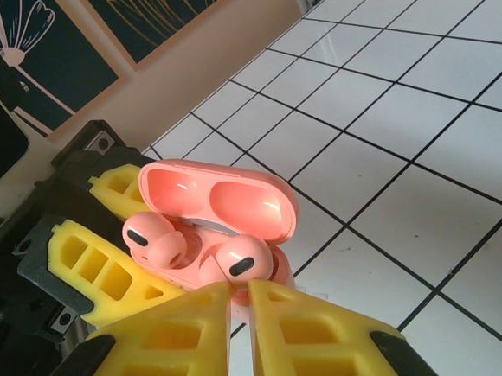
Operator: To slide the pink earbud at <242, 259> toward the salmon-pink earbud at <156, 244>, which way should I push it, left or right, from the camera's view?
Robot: left
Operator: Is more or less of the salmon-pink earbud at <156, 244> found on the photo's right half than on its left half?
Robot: less
